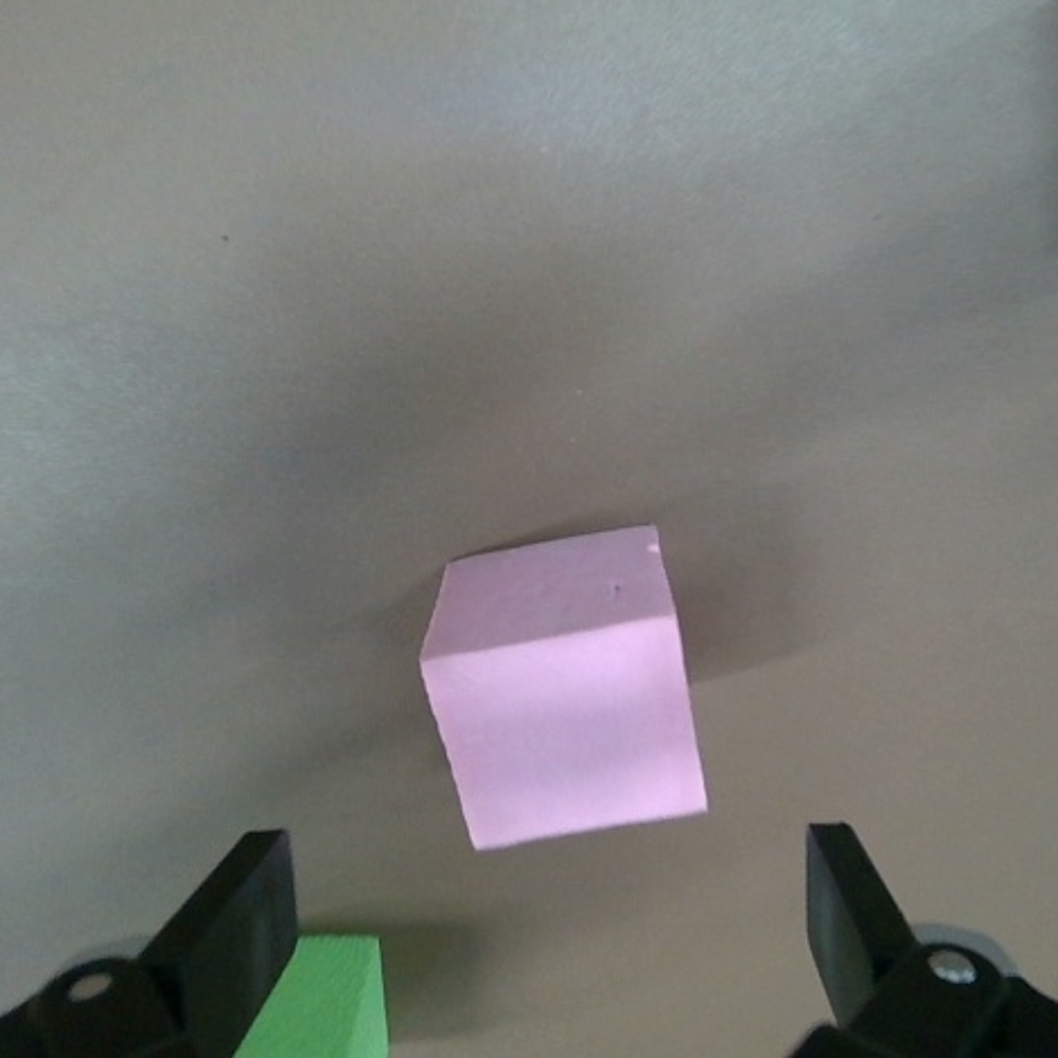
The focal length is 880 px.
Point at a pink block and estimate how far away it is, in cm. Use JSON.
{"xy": [551, 662], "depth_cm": 19.8}
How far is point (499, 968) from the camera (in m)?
0.326
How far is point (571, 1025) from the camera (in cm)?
33.9
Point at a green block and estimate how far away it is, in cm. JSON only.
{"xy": [321, 1011], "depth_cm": 29.6}
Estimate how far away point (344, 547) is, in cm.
25.8
